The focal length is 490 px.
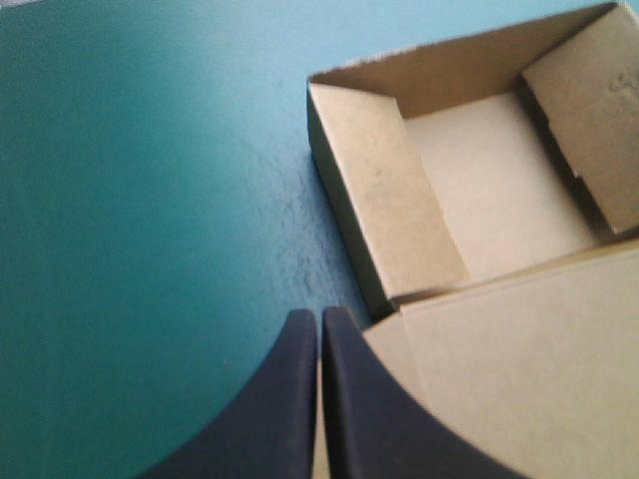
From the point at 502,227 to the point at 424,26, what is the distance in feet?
0.785

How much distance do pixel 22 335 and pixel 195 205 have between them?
17.6cm

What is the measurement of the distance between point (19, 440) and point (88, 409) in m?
0.054

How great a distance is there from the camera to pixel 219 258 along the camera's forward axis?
440 mm

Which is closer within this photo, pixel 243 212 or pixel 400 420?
pixel 400 420

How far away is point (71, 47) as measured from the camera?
0.523m

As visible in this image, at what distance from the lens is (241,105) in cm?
50.0

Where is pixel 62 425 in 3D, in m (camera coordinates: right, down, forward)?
(-0.197, 0.164, 0.388)

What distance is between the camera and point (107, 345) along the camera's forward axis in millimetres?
412

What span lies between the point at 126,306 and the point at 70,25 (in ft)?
1.045

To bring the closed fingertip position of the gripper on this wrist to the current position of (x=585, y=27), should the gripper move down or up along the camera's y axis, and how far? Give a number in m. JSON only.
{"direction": "up", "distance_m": 0.177}

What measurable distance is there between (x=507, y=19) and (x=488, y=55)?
172mm

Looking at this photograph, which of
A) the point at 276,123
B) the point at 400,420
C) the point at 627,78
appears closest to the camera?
the point at 400,420

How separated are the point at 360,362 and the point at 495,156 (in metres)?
0.417

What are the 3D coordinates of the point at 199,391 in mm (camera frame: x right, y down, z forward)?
(-94, 142, 400)

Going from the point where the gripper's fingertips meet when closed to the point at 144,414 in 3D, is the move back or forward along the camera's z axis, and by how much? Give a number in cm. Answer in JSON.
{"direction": "forward", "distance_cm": 27.3}

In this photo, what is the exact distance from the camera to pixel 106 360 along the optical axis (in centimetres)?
40.7

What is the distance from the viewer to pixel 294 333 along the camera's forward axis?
0.101 metres

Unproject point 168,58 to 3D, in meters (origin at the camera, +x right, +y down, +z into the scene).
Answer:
(-0.154, -0.164, 0.519)

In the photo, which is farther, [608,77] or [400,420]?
[608,77]

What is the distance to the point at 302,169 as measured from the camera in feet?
1.552

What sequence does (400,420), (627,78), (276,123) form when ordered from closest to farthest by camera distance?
(400,420) → (627,78) → (276,123)

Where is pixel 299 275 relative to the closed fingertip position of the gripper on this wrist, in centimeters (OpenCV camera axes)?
(-1.6, 2.2, 31.4)

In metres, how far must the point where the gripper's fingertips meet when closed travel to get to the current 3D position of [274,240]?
0.329

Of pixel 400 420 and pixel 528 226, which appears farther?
pixel 528 226

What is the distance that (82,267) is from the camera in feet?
1.429

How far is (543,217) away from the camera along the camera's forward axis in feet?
1.450
